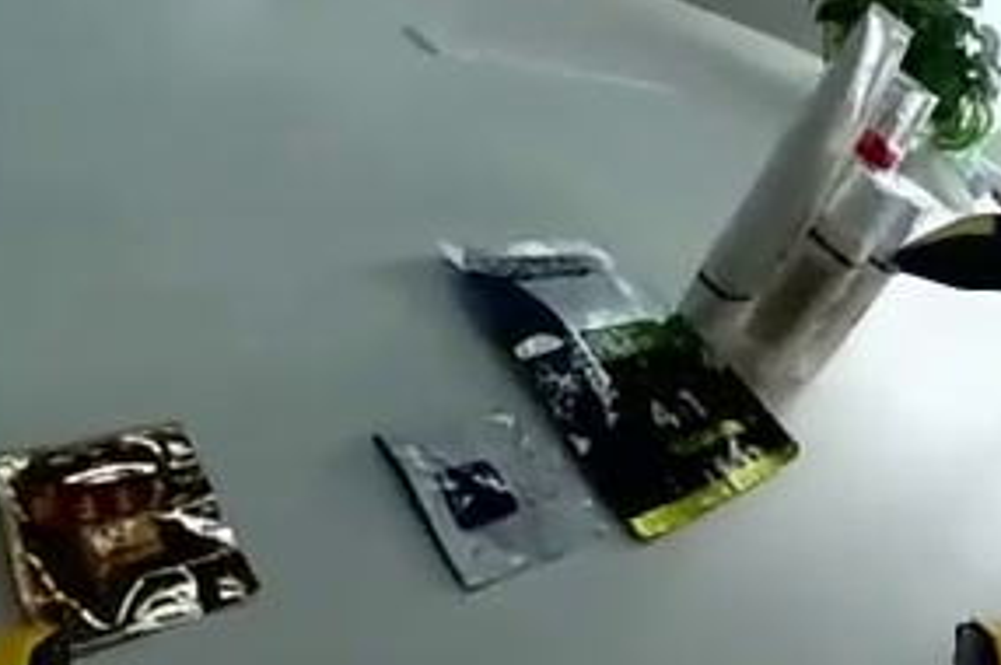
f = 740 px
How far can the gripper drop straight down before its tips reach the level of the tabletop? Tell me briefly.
The drop is 7.5 cm.

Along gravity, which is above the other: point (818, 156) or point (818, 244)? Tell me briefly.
It's point (818, 156).

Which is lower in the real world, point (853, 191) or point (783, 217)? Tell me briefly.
Point (783, 217) is lower.

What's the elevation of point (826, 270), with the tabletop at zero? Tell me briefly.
Its height is 7.3 cm.

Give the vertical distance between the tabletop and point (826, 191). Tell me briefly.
It's 10.2 cm up.

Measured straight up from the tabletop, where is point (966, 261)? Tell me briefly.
It's 12.5 cm up.

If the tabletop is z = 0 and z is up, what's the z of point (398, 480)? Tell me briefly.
Its height is 0.0 cm.

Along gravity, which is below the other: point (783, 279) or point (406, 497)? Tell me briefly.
It's point (406, 497).

